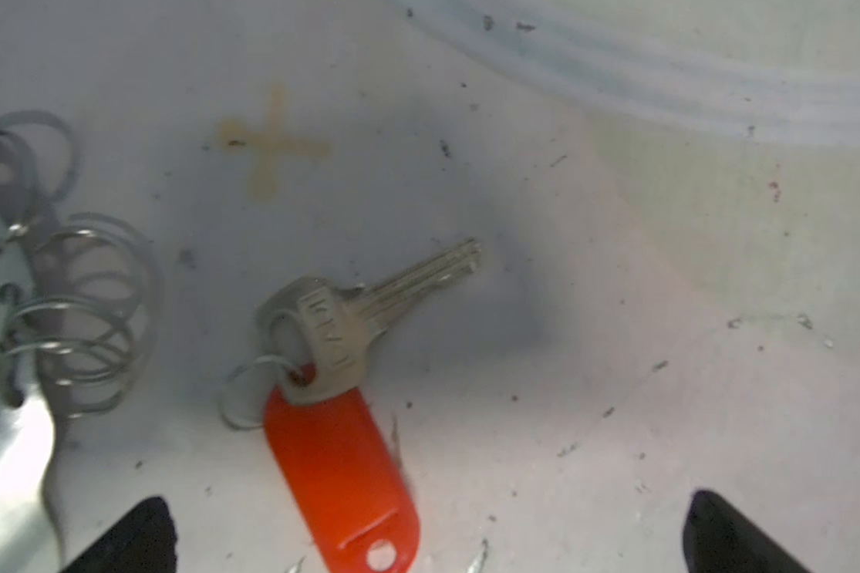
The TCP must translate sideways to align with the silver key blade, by 0.3 inches left.
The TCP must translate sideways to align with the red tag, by 0.7 inches left.
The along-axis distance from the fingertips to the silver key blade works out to 1.5 inches.
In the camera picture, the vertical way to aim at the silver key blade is up.
